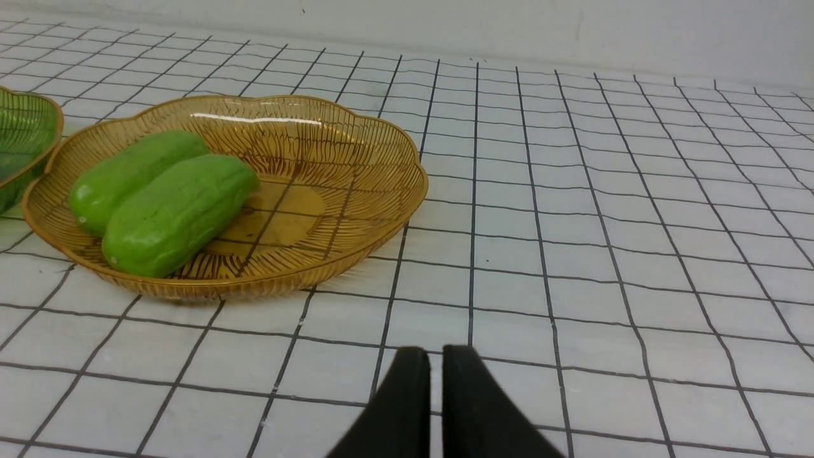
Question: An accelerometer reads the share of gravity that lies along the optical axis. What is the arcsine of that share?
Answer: 34 deg.

